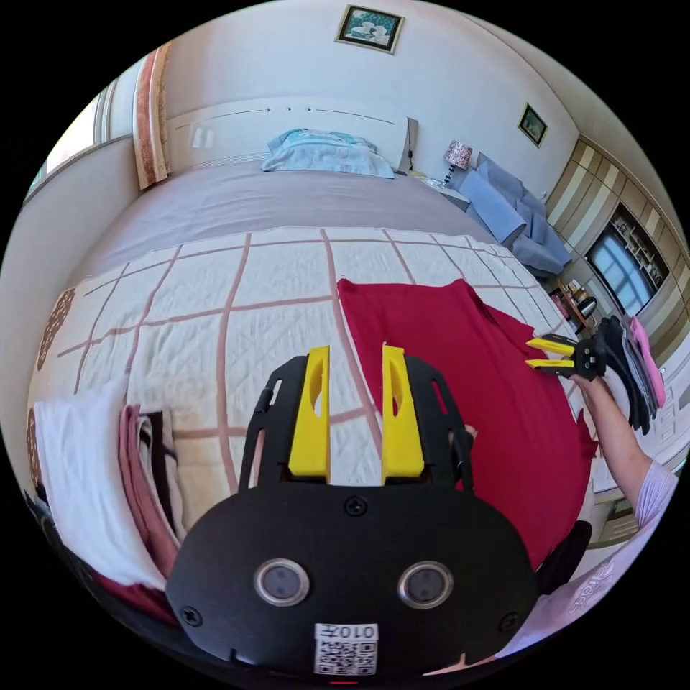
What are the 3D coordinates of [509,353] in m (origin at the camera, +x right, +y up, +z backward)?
(0.333, -0.004, -0.341)

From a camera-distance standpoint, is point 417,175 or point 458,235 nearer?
point 458,235

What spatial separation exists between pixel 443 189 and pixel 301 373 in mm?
2042

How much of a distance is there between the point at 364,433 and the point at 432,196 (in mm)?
1252

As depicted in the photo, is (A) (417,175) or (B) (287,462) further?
(A) (417,175)

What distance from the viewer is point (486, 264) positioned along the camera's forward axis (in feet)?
1.775

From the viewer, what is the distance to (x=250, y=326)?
0.274 meters

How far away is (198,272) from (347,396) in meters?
0.367

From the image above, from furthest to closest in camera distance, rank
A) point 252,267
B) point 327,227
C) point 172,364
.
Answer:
1. point 327,227
2. point 252,267
3. point 172,364

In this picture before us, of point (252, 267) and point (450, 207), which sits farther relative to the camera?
point (450, 207)

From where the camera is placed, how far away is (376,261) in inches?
16.15

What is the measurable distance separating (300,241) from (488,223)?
173.5cm

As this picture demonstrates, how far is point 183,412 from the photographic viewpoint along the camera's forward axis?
194 millimetres

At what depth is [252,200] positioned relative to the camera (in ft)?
1.701

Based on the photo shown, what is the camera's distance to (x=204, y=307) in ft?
0.903

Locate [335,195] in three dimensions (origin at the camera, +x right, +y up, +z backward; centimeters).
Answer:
(-4.8, 57.1, -61.1)

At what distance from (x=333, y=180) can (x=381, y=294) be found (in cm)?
81.3

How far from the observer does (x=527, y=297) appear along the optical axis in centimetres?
50.5

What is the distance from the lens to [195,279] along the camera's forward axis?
0.302m

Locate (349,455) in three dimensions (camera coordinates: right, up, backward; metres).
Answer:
(0.001, -0.118, -0.214)

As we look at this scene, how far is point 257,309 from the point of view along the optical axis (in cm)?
29.2

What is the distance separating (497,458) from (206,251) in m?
0.667

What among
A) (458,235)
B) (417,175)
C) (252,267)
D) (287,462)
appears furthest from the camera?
(417,175)
